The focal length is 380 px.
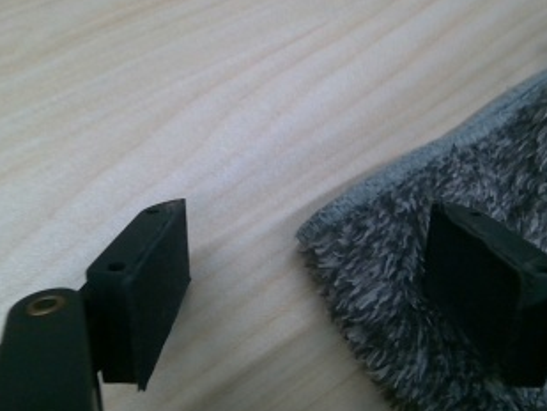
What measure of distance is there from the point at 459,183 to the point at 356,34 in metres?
0.076

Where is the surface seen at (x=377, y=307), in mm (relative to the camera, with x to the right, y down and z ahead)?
(25, 24, 90)

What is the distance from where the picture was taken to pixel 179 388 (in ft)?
0.321

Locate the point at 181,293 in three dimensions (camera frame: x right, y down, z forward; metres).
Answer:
(-0.025, 0.024, 0.103)

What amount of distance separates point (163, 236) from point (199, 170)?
0.047 m

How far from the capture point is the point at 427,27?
0.154 metres

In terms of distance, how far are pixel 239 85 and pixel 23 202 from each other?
3.07 inches

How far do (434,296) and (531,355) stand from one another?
0.024 meters

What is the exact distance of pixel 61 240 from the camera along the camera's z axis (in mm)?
110

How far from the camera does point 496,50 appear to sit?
15.2cm

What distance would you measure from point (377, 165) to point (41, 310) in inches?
4.02

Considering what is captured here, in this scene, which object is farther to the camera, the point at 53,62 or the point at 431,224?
the point at 53,62

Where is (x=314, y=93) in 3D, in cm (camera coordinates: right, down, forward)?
(1.4, -4.0, 13.6)

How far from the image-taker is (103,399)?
0.095 meters

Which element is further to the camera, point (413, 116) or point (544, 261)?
point (413, 116)

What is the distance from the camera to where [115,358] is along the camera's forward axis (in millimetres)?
67

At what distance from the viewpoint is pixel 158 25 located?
143mm

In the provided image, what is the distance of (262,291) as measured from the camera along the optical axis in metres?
0.109

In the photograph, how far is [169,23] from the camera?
5.65 inches

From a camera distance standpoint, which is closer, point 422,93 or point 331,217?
point 331,217

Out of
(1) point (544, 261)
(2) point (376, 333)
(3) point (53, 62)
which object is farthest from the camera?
(3) point (53, 62)

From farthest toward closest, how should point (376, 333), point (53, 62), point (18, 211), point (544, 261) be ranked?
point (53, 62)
point (18, 211)
point (376, 333)
point (544, 261)
